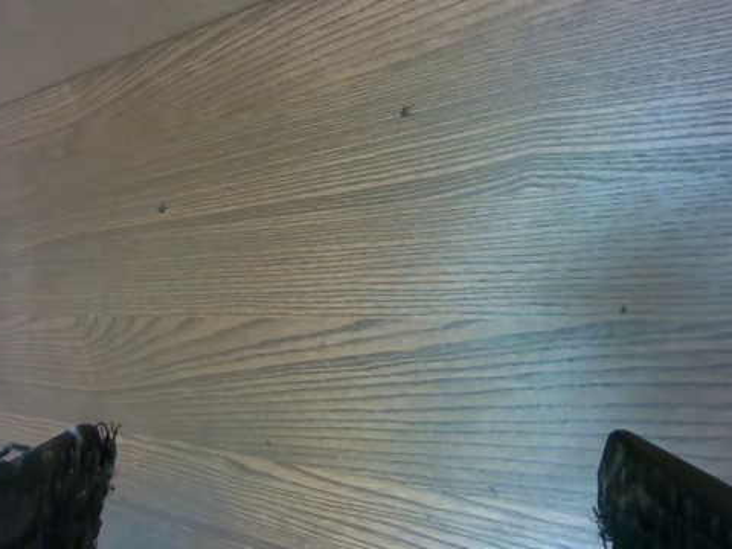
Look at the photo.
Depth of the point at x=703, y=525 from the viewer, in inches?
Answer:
Its depth is about 2.8 inches.
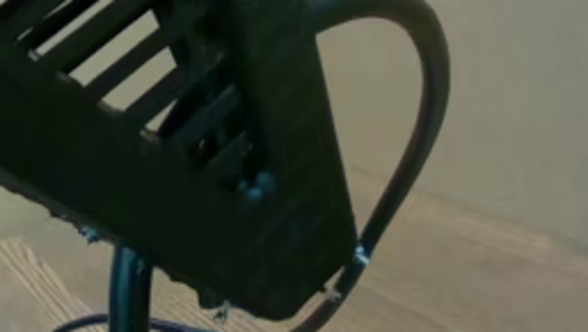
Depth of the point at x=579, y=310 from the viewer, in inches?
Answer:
Its depth is about 23.9 inches.
